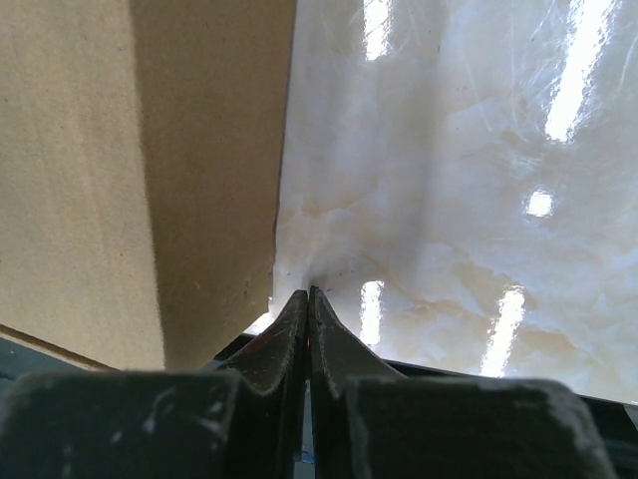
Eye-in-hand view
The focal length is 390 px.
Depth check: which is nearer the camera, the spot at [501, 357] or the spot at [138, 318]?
The spot at [138, 318], it seems.
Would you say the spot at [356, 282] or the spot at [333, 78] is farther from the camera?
The spot at [356, 282] is further away.
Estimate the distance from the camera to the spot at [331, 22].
101 mm, roughly.
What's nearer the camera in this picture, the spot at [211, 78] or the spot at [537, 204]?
Closer: the spot at [211, 78]
